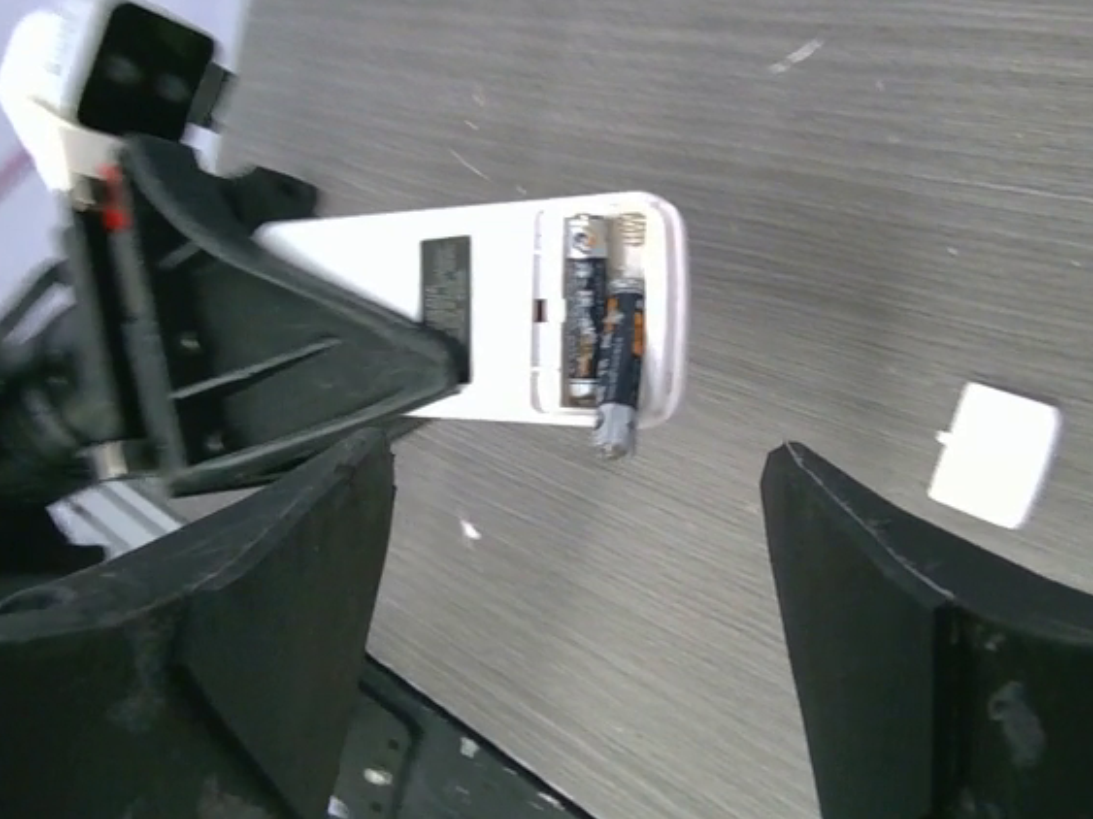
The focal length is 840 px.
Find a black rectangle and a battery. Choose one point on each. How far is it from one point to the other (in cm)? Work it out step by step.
Black rectangle: pixel (447, 288), depth ≈ 21.1 cm
Battery: pixel (585, 226), depth ≈ 19.3 cm
Difference across the image ≈ 3.7 cm
Depth difference = 21.1 − 19.3 = 1.8 cm
Straight-line distance = √(difference across the image² + depth difference²) = √(3.7² + 1.8²) = 4.1 cm
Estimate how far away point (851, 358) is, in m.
0.356
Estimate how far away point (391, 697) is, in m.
0.484
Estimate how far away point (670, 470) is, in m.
0.400
